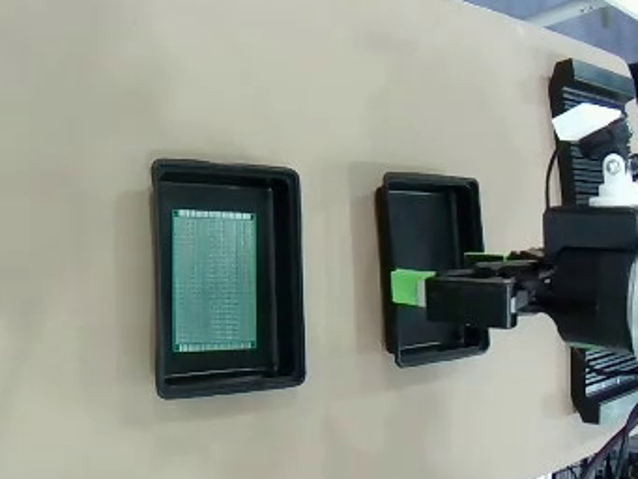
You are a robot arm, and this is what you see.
* **pixel (251,188) depth estimate (metres):** 0.598
* **measured depth of pixel (174,391) (metres):** 0.510
* **measured depth of pixel (552,195) (metres):** 0.862
